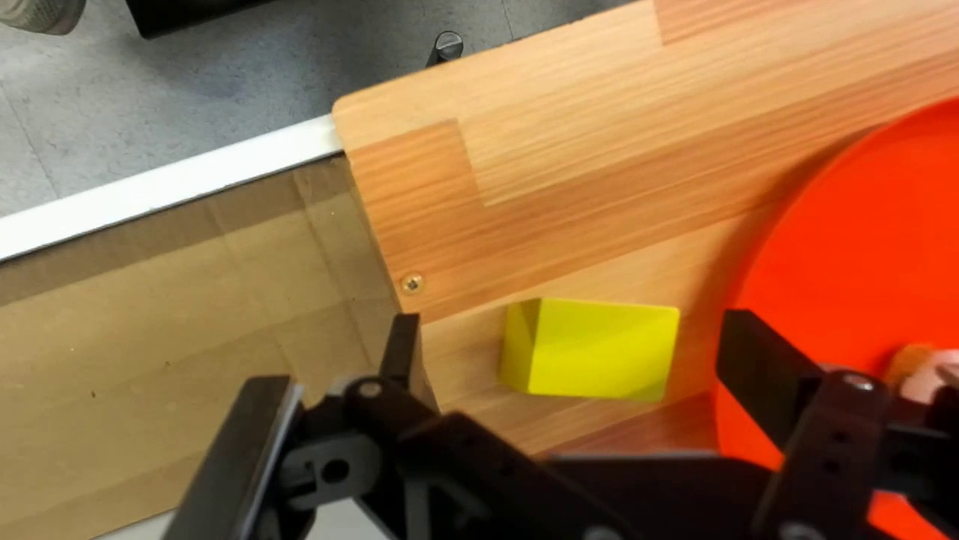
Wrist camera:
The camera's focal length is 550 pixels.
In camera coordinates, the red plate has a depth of 7.9 inches.
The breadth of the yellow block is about 1.2 inches.
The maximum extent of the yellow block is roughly 2.2 inches.
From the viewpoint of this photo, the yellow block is 6.9 inches away.
